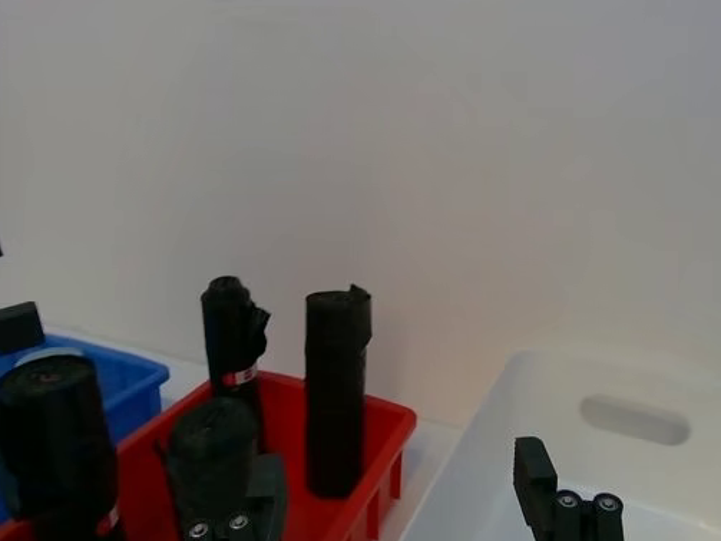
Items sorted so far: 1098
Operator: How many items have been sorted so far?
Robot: 1098 items
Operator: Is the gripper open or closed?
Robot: It is open.
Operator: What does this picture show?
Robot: A robot gripper's view of several black rolls in and around a red bin, with a blue bin on the left and a white bin on the right, against a pale wall.
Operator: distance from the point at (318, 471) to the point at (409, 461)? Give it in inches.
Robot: about 3.9 inches
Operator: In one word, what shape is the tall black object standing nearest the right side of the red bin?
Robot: Cylindrical
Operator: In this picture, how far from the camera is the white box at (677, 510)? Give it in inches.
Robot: about 16.5 inches
